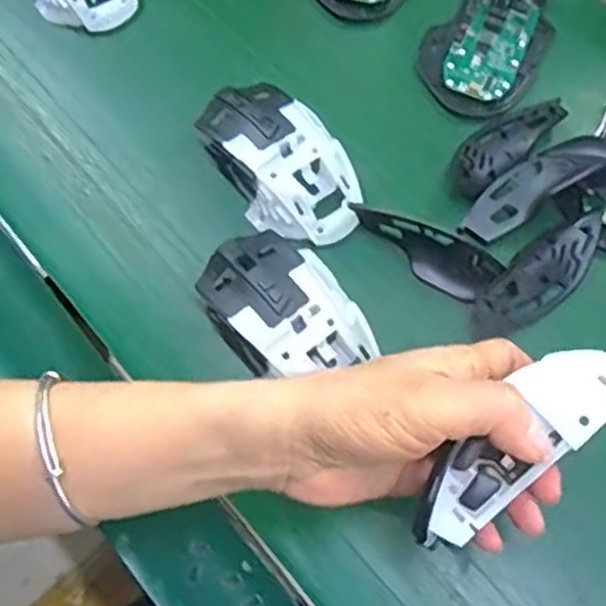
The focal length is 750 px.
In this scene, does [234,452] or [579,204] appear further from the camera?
[579,204]

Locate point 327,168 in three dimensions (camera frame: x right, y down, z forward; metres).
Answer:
(0.014, -0.077, 0.427)

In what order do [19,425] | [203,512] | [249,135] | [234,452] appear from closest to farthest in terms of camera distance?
1. [234,452]
2. [19,425]
3. [203,512]
4. [249,135]

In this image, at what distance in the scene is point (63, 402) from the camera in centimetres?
32.3

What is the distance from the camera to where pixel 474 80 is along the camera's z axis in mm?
466

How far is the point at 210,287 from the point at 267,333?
4.9 cm

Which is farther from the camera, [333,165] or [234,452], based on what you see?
[333,165]

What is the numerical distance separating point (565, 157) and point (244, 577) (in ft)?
0.937

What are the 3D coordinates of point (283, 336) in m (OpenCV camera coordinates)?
(-0.009, 0.017, 0.381)

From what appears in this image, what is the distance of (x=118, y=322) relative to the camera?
42.0 centimetres

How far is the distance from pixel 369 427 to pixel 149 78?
0.292 m

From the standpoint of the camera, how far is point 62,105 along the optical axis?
472 mm

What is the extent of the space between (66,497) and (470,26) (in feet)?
1.210

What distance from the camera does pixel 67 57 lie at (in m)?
0.486

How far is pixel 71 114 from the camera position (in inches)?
18.42

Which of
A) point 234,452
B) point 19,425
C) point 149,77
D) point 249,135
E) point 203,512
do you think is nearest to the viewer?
point 234,452

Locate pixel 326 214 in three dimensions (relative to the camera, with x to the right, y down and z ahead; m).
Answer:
(0.014, -0.051, 0.430)

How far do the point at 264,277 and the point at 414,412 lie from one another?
5.41 inches

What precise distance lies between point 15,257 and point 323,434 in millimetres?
234

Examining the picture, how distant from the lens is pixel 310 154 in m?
0.423

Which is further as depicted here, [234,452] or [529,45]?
[529,45]

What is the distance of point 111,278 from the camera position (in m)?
0.422

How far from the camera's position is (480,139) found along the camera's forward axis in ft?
1.493
